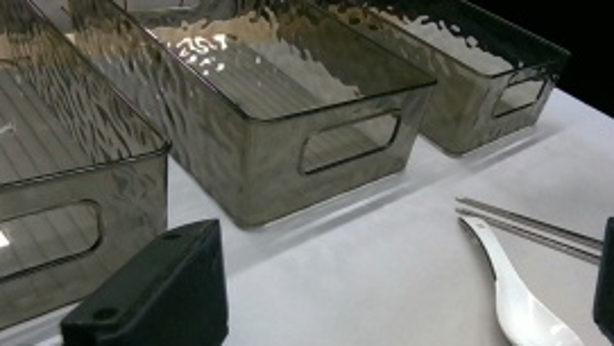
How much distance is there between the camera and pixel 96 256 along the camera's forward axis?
0.766ft

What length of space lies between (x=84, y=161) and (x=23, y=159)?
33mm

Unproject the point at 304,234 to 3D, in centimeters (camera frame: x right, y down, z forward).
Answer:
(-0.1, 3.8, 30.6)

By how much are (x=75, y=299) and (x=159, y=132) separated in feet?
0.287

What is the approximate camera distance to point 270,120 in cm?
26.0

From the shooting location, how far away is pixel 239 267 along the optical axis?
0.906 ft

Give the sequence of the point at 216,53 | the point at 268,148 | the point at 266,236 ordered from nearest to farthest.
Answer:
the point at 268,148 < the point at 266,236 < the point at 216,53

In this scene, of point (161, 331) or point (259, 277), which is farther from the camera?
point (259, 277)

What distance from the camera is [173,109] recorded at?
32.5 cm

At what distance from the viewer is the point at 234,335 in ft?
0.790

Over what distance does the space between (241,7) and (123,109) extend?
284mm

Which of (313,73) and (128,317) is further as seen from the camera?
(313,73)

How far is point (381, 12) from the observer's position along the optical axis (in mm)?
621

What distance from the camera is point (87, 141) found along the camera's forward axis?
1.054 feet

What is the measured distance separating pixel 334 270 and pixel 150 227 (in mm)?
103

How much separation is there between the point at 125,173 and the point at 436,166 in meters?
0.253

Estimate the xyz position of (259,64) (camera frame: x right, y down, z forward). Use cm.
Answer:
(-4.3, -10.2, 48.5)

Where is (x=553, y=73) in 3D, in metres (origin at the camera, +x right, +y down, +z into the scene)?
(0.231, -0.094, 0.441)

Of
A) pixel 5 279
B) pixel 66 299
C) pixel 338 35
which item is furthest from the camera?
pixel 338 35

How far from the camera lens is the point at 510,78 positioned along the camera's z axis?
0.385 m

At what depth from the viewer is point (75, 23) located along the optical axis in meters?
0.426

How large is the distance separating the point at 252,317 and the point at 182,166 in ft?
0.423
